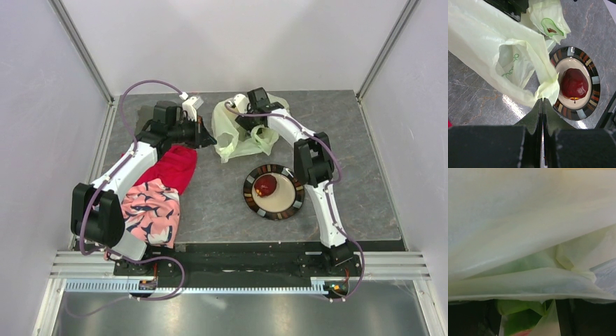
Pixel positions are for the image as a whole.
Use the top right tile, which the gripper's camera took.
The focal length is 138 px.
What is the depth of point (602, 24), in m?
0.57
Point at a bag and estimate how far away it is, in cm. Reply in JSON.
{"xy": [483, 42], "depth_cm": 16.7}
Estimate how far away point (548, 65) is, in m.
0.17
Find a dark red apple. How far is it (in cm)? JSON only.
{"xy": [574, 84], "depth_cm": 34.5}
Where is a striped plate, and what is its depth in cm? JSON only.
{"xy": [595, 82], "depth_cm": 46.5}
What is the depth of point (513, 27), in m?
0.17
